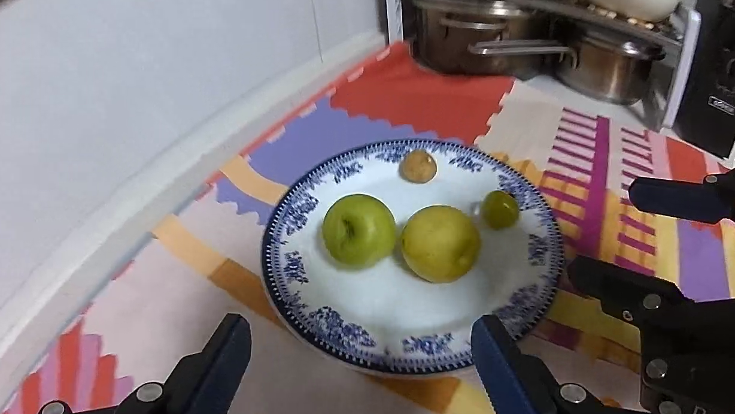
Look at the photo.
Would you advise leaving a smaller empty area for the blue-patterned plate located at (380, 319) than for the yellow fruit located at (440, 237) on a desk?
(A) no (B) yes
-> (A) no
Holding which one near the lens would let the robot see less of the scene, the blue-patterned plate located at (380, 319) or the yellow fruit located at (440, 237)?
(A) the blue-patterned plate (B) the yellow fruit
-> (A) the blue-patterned plate
